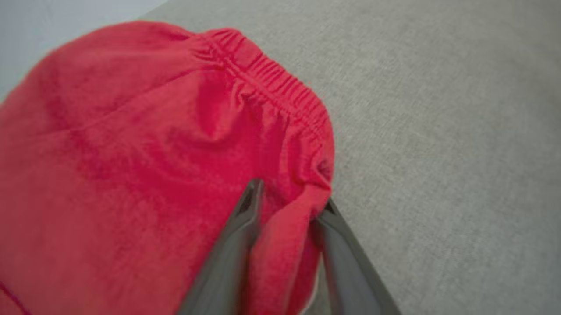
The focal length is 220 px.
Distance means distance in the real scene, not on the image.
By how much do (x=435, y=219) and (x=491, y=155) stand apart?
5.5 cm

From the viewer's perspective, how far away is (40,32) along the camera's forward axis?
0.32m

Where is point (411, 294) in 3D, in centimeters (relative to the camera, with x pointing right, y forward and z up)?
(5.4, 8.4, -5.9)

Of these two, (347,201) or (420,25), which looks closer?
(347,201)

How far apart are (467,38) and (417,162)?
0.477 ft

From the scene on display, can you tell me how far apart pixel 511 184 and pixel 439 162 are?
36 mm

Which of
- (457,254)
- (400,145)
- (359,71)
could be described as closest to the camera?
(457,254)

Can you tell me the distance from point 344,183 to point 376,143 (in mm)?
32

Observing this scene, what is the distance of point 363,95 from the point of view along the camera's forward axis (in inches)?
5.65

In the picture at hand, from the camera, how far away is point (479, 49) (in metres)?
0.17

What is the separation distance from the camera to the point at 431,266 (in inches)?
3.46

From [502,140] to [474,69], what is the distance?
0.07 m

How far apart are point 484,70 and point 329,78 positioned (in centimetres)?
11.4

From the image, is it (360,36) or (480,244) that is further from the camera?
(360,36)

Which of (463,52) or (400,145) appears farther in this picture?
(463,52)

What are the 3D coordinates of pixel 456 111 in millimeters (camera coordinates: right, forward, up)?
(110, 130, 23)

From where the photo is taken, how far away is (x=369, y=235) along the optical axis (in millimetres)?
97

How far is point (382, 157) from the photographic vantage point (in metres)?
0.12

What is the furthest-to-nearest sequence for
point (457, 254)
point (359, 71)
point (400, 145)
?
point (359, 71) → point (400, 145) → point (457, 254)

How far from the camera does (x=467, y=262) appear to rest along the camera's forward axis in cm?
8.7

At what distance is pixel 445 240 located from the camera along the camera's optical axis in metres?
0.09

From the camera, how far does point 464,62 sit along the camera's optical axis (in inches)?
6.14

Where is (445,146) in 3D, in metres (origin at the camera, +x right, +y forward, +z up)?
(0.093, 0.117, 0.001)
